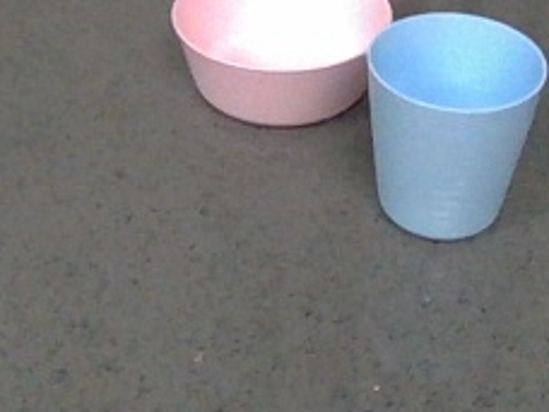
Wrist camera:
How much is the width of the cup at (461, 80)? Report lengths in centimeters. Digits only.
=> 6.5
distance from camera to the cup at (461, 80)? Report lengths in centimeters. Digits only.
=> 45.2
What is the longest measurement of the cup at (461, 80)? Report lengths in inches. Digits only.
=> 4.0
